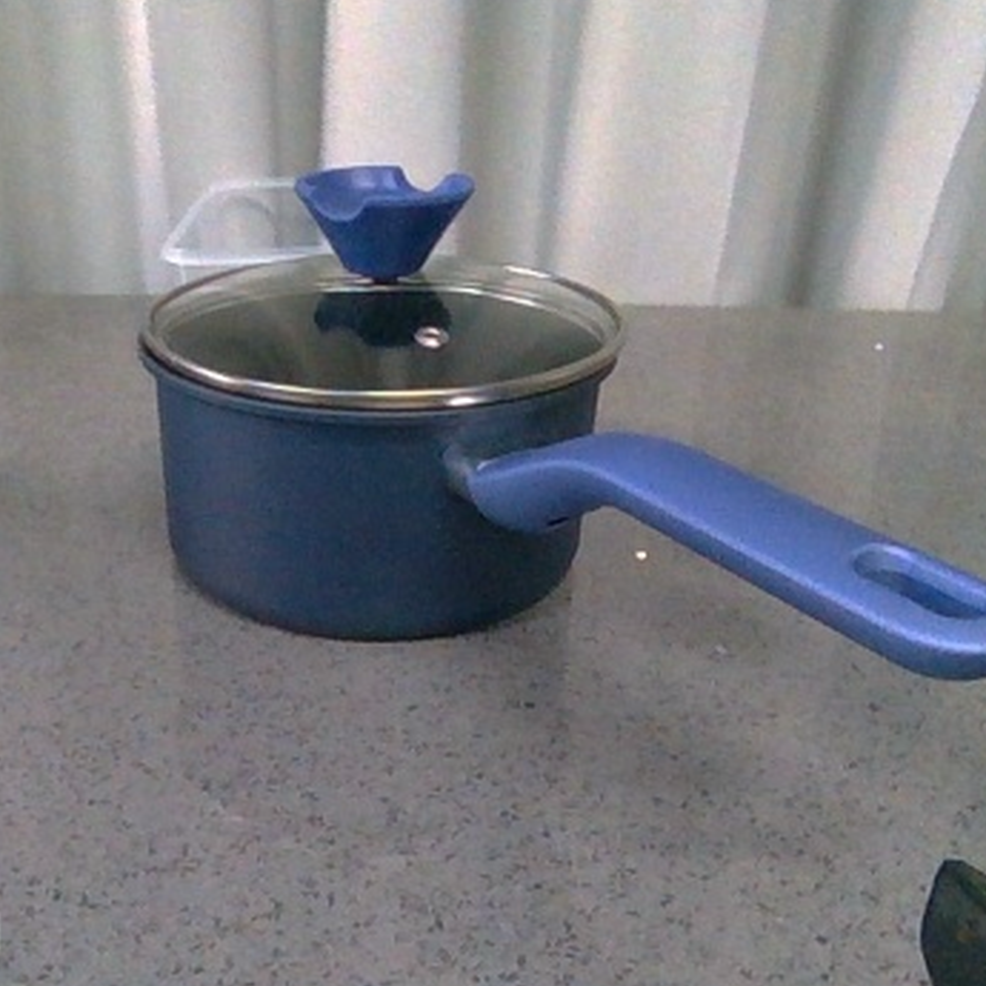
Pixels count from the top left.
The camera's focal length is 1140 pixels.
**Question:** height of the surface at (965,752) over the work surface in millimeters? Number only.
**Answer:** 0

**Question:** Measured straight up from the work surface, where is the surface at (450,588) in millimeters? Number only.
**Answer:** 22

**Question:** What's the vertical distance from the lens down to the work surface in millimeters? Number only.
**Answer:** 205

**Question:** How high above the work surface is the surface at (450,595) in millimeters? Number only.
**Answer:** 19

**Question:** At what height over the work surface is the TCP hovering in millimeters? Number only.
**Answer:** 134

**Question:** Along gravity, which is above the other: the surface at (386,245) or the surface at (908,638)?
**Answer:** surface at (386,245)

